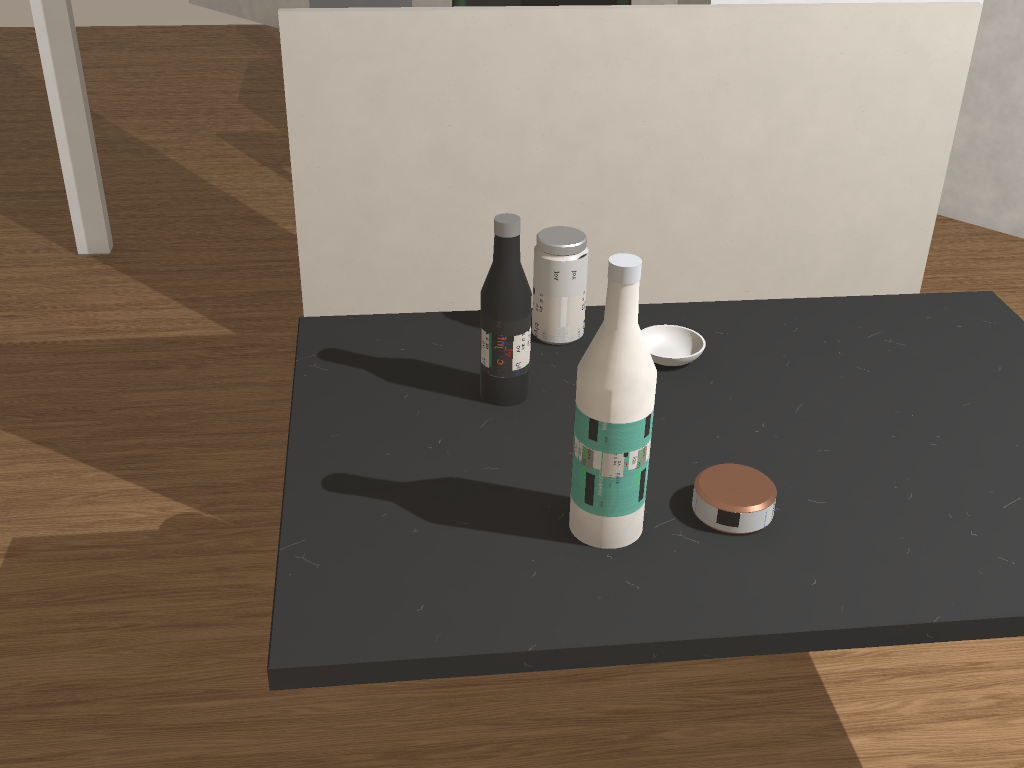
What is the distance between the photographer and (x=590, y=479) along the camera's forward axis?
112.8cm

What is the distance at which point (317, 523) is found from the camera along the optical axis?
3.906 ft

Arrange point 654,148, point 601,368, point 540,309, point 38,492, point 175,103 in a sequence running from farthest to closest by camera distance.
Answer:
point 175,103
point 38,492
point 654,148
point 540,309
point 601,368

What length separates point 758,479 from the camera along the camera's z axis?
3.972 feet

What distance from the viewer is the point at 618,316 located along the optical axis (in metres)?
1.054

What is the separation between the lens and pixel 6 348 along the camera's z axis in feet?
9.003

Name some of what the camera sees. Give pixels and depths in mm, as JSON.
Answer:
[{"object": "bowl", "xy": [673, 344], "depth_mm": 1522}, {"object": "jar", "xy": [559, 285], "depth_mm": 1476}]

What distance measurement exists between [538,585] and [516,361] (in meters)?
0.335

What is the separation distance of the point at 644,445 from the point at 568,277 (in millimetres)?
410

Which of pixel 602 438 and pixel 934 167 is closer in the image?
pixel 602 438

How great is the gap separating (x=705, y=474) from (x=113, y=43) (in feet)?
15.252

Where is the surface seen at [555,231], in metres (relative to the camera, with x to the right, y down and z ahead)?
(0.056, -0.197, 1.489)

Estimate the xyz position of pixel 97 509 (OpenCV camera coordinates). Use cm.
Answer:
(-79.5, 24.1, 221.3)

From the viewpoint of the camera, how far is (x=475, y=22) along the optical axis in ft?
5.347

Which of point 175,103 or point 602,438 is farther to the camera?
point 175,103

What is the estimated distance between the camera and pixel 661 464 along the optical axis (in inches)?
50.90

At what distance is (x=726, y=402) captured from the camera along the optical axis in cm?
140.9

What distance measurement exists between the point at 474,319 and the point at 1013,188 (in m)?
2.399
